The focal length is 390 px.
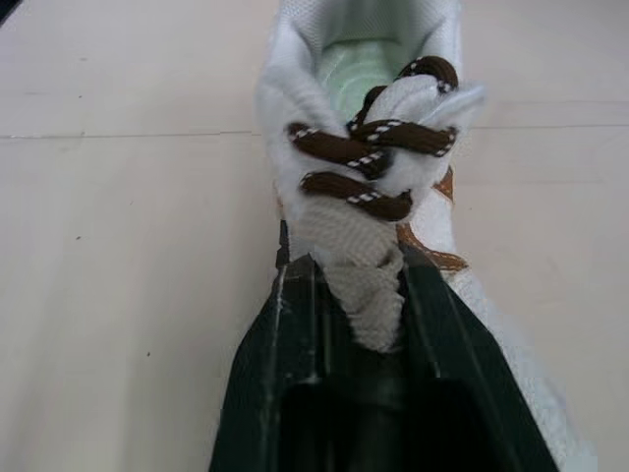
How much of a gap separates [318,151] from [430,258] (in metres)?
0.037

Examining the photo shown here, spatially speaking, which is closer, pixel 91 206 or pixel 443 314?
pixel 443 314

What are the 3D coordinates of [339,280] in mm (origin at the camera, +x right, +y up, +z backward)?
(4, -8, -65)

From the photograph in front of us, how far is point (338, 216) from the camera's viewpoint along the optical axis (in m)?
0.066

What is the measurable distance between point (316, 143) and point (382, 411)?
47mm

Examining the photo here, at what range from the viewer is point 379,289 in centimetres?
6.4

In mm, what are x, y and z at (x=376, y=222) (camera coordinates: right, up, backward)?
(10, 2, -66)

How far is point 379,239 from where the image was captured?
0.066 m

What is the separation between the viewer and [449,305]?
0.206 feet

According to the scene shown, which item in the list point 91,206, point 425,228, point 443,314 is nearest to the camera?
point 443,314

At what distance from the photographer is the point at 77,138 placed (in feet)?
0.568

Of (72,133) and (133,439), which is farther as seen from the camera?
(72,133)

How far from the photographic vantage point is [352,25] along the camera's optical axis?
109mm

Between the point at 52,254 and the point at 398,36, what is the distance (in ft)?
0.444

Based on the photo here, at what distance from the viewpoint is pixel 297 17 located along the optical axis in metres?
0.100

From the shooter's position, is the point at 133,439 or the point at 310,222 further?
the point at 133,439

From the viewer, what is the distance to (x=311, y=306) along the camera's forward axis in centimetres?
6.2

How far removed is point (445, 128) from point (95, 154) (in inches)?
6.08

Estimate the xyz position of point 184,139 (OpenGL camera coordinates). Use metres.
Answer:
(-0.059, 0.042, -0.170)

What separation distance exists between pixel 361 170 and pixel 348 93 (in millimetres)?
57

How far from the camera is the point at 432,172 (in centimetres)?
7.1

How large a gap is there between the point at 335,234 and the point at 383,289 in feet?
0.040

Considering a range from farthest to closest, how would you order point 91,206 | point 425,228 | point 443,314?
point 91,206
point 425,228
point 443,314
